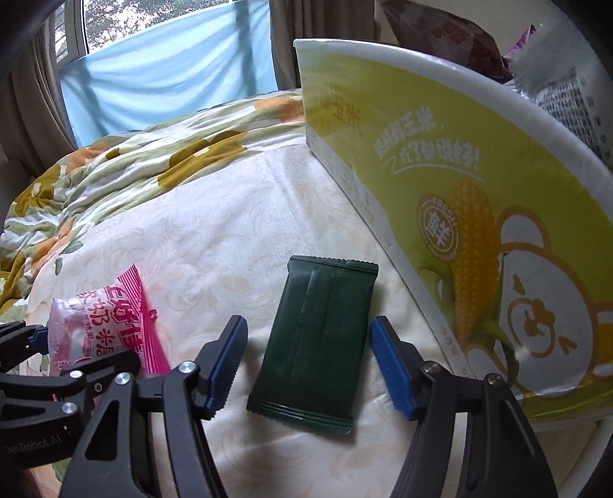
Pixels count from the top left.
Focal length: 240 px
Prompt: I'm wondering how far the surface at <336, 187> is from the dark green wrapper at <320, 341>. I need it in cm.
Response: About 13.7 cm apart.

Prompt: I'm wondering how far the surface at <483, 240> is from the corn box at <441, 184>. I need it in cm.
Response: About 2.7 cm apart.

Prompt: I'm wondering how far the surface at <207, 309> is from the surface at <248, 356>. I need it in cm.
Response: About 4.1 cm apart.

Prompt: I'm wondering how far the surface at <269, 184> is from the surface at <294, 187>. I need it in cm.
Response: About 2.4 cm apart.

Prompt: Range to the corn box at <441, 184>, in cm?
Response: The corn box at <441, 184> sits about 7.6 cm away.

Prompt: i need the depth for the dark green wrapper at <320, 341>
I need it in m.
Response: Its depth is about 0.110 m.

